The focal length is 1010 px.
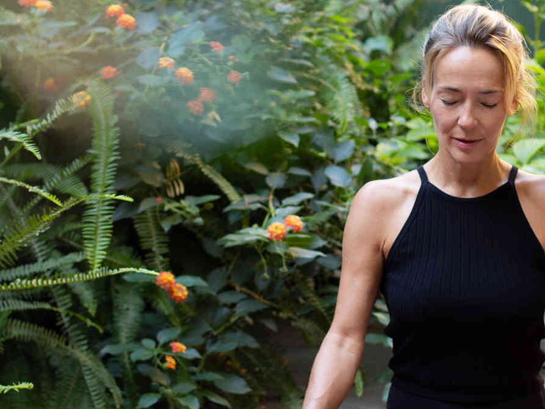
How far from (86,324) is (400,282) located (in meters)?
1.23

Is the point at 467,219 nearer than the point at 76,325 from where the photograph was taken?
Yes

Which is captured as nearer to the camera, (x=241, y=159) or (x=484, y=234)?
(x=484, y=234)

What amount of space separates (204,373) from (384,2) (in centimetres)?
256

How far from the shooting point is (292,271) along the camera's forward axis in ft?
10.5

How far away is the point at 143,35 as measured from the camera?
3213 mm

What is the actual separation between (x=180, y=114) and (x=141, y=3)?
1.44 feet

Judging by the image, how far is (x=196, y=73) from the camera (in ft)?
10.5

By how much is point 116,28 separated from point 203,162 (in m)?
0.48

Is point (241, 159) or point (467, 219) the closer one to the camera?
point (467, 219)

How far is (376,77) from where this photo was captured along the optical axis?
13.3 ft

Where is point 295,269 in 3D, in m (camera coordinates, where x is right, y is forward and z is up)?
(0.07, 3.20, -0.20)

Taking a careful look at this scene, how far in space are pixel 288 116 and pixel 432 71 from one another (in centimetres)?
121

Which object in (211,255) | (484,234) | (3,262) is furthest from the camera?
(211,255)

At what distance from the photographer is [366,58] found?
157 inches

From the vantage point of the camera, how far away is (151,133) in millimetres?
3184

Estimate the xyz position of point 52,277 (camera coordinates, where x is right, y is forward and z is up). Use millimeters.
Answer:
(-568, 2747, -192)

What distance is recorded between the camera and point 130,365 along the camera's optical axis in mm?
2972

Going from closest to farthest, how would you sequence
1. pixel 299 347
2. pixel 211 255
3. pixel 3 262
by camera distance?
pixel 3 262 < pixel 211 255 < pixel 299 347

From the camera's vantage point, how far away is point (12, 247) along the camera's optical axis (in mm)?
2490

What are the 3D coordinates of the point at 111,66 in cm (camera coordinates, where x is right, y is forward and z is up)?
(-48, 316, 41)

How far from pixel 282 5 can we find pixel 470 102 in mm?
1404

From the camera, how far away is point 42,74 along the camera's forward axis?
125 inches
